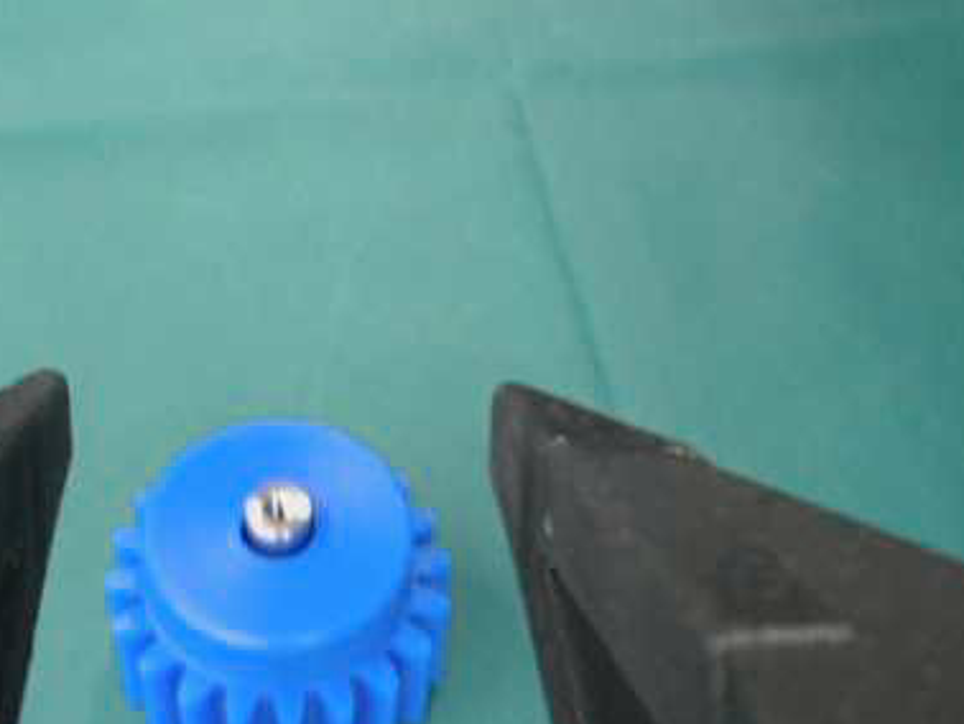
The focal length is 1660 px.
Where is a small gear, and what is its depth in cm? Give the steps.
Position in the image: (276, 587)
Edge pixels: (110, 606), (450, 606)
Span in pixels = 450 - 110 = 340 px
Real span ≈ 6.3 cm
Distance from the camera = focal length * real span / span in pixels = 1660 * 6.3 / 340 = 30.8 cm
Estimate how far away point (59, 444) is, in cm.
15.0
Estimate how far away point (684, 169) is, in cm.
41.6
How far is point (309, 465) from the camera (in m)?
0.307
